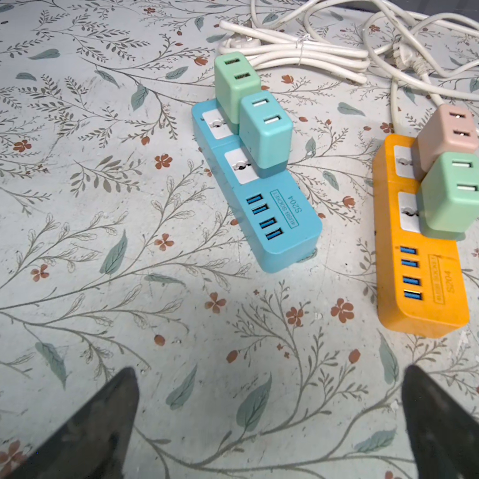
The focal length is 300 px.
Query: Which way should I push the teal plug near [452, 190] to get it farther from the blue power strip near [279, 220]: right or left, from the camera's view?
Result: right
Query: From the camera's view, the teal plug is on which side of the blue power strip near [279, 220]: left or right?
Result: right
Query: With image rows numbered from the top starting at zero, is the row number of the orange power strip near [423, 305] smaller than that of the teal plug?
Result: no
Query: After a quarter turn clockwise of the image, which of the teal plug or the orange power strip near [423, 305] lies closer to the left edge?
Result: the orange power strip
